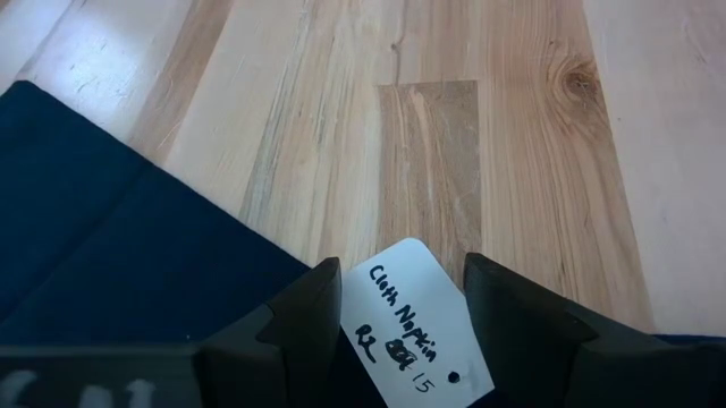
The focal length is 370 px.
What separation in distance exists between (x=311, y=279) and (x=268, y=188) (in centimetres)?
6.7

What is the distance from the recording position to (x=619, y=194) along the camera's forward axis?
11.6 cm

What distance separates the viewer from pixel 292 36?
0.187m

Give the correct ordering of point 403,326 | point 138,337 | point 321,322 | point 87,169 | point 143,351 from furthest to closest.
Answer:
1. point 87,169
2. point 138,337
3. point 403,326
4. point 321,322
5. point 143,351

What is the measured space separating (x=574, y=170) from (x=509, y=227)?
0.031 meters

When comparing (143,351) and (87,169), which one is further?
(87,169)

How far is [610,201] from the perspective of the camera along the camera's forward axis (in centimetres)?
11.5

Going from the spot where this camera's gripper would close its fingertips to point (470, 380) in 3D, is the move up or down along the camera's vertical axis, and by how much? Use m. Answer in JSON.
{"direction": "down", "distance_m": 0.025}

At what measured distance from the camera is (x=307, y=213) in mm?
135

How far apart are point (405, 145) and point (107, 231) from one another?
0.125 meters

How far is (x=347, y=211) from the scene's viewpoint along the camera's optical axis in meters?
0.133

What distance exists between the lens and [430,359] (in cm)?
9.6

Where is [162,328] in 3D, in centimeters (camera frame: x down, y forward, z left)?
(4.1, 12.3, 6.9)

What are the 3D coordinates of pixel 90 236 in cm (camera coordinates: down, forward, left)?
(1.2, 14.9, 11.3)

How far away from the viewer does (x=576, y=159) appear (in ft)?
0.407

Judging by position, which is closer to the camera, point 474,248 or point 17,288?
point 474,248

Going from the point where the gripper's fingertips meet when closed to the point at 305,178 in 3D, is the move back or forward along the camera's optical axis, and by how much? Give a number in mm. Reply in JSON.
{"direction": "forward", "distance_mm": 33}

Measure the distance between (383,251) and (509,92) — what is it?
8.0cm

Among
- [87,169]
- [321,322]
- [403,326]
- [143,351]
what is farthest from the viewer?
[87,169]

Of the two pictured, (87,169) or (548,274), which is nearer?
(548,274)

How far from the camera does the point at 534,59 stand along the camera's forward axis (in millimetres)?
148

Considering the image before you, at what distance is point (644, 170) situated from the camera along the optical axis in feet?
0.386

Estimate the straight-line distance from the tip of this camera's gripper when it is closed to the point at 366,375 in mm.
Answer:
30

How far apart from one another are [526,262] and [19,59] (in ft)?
1.037

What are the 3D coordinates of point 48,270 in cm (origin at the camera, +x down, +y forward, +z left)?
(2.5, 14.5, 12.7)

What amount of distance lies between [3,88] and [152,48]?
0.096m

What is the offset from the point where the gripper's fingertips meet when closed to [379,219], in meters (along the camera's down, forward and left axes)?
(-0.015, 0.019, 0.006)
